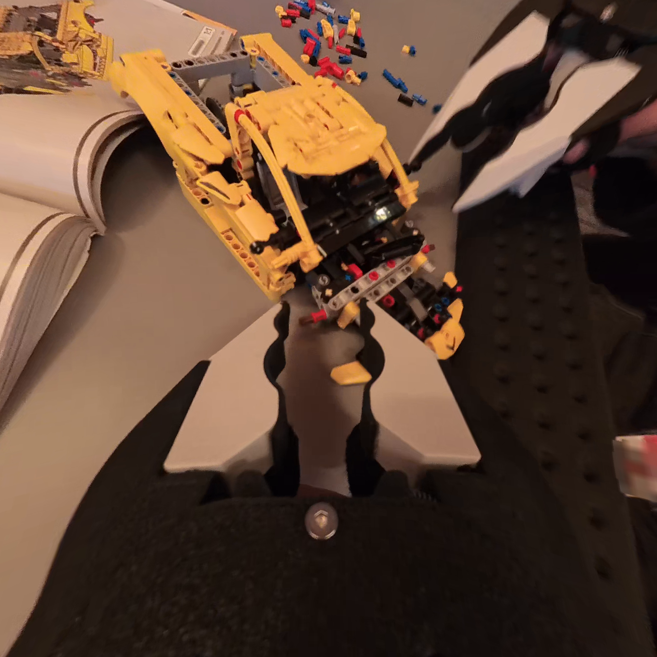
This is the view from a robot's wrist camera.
How far does pixel (204, 434) lie from the point of view of this shot? [centimeters] Format: JSON Answer: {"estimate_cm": 6.9}
What depth would a depth sensor at the camera report for the lego model at pixel (284, 184)? [centimeters] Format: JSON Answer: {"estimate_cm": 13.0}
Kindly provide the distance between pixel (317, 347) and the lego model at pixel (284, 184). [centimeters] Format: JSON Answer: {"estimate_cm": 9.1}
